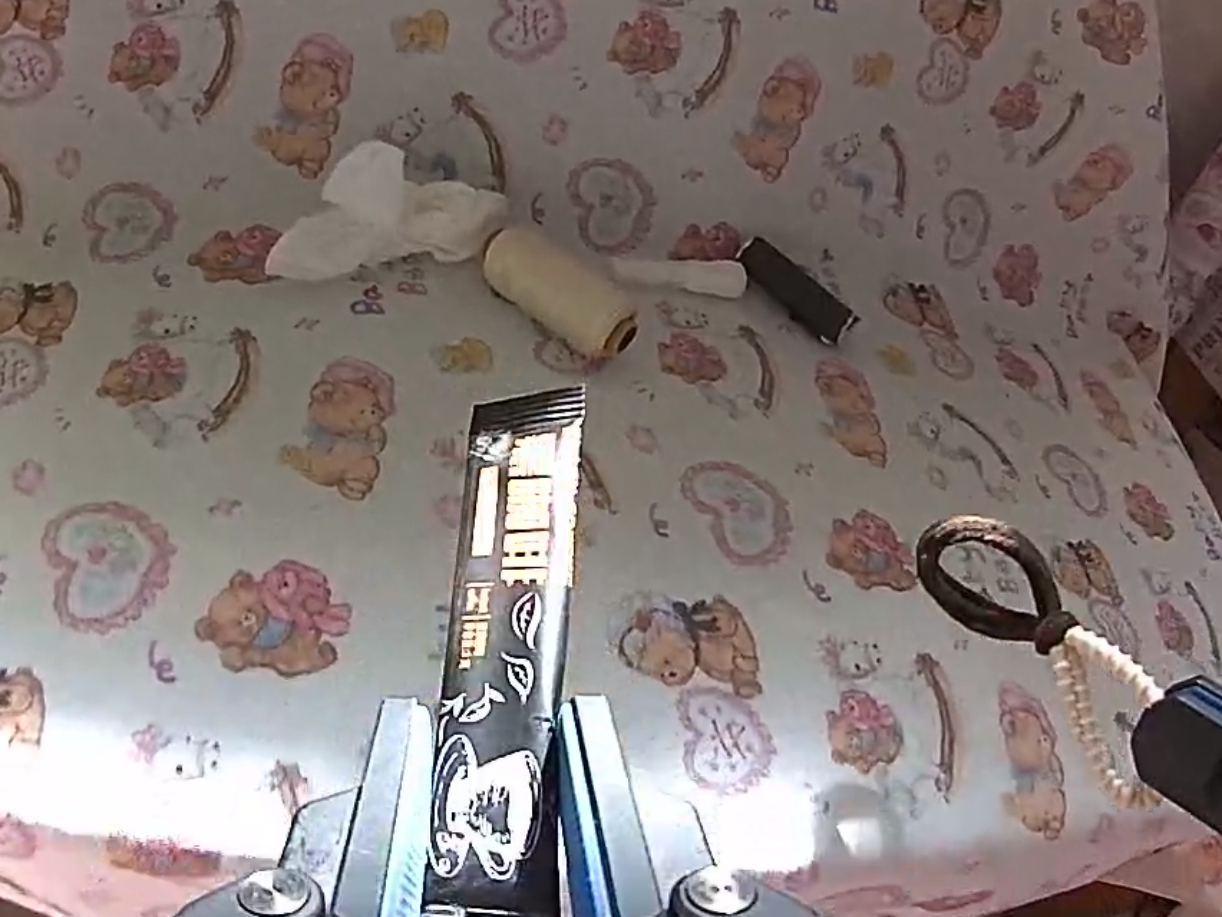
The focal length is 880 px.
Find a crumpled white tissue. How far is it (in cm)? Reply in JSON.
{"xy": [382, 211], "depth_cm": 25.7}
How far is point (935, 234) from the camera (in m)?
0.334
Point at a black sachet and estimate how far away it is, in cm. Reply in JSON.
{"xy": [509, 686], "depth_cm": 12.7}
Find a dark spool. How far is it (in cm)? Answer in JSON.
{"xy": [801, 293], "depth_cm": 30.3}
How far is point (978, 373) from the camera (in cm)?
31.9
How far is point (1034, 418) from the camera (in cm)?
31.1
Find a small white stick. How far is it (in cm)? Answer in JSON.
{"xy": [684, 277], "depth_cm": 30.0}
